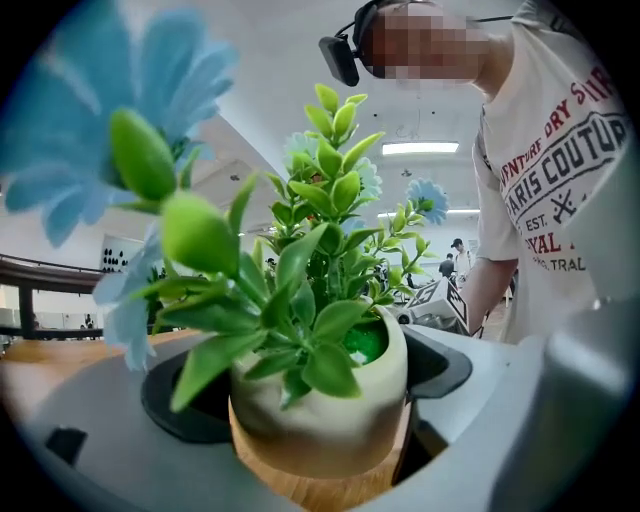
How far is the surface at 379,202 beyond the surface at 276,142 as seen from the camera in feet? 9.3 feet.
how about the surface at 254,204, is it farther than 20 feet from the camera Nope.
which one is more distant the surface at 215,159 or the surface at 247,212 The surface at 247,212.
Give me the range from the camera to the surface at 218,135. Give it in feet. 2.8 feet.
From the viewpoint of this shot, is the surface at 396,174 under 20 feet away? Yep.
